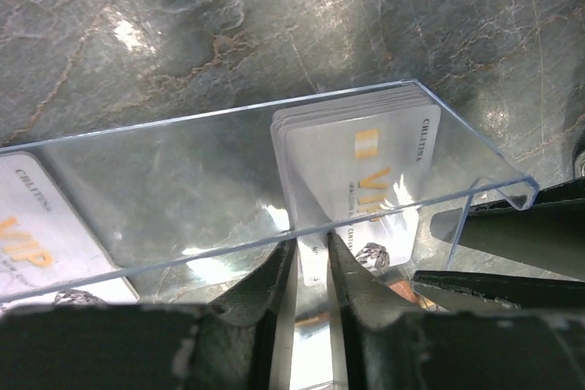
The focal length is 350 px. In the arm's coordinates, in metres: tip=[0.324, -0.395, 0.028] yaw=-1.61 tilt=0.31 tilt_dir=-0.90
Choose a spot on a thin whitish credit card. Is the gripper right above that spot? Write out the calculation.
Thin whitish credit card: at (34, 249)
Where the gripper would land: (311, 238)
Gap right in the image ≈ -0.108 m
Gap up in the image ≈ 0.006 m, after correcting for the viewing angle (in raw pixels, the point is below the landing spot)
Image right, in the arm's axes = (cos(yaw), sin(yaw)) = (cos(-1.61), sin(-1.61)) = (-0.039, -0.999)
Image up, in the arm's axes = (-sin(yaw), cos(yaw)) = (0.999, -0.039)
Move = gap right × image right + gap up × image up = -0.108 × (-0.039, -0.999) + 0.006 × (0.999, -0.039) = (0.010, 0.108) m
New position = tip + move = (0.324, -0.395) + (0.010, 0.108) = (0.334, -0.287) m
Length of the move = √(0.010² + 0.108²) = 0.108 m
Lined up (within 0.02 m)? 0.108 ≥ 0.02, so no
